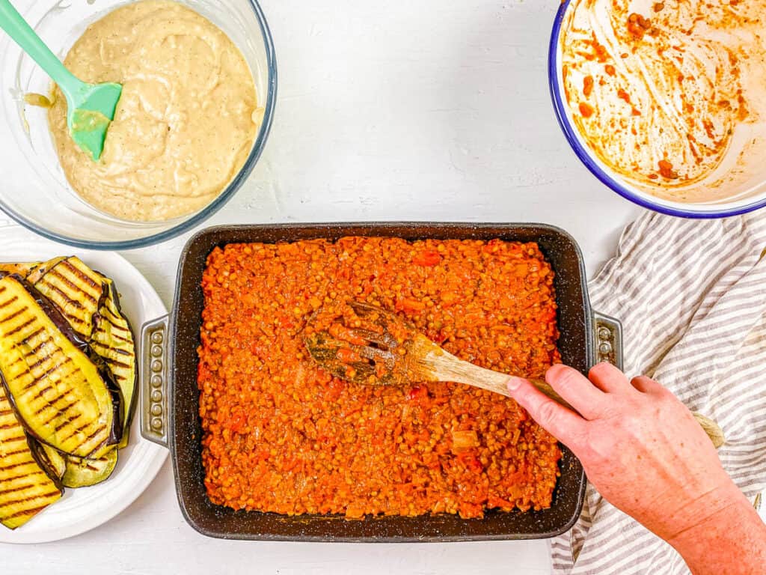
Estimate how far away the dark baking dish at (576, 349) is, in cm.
67.0
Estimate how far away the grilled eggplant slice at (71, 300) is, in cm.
66.8
